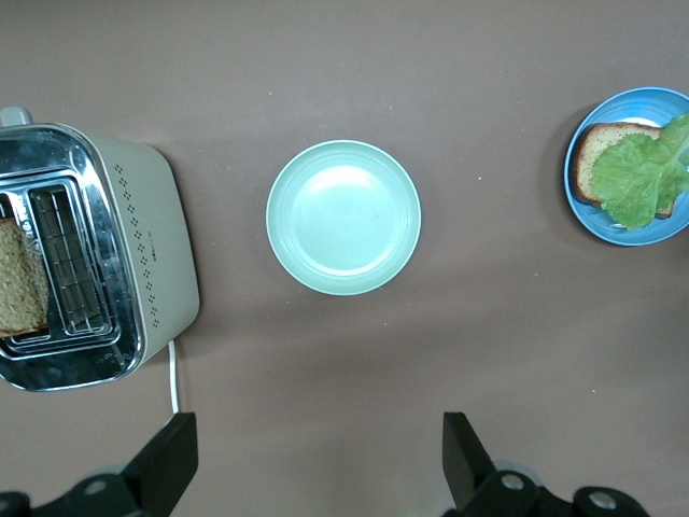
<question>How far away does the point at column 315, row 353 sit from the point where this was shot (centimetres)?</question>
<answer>Approx. 59.3 cm</answer>
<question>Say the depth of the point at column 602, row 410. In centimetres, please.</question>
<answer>Approx. 61.1 cm</answer>
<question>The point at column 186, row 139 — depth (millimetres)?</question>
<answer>Approx. 543 mm</answer>
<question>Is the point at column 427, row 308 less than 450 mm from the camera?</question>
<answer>No</answer>
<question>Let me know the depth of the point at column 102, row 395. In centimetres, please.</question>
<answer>Approx. 60.0 cm</answer>
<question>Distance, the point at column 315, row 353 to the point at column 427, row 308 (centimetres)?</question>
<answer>Approx. 17.0 cm</answer>
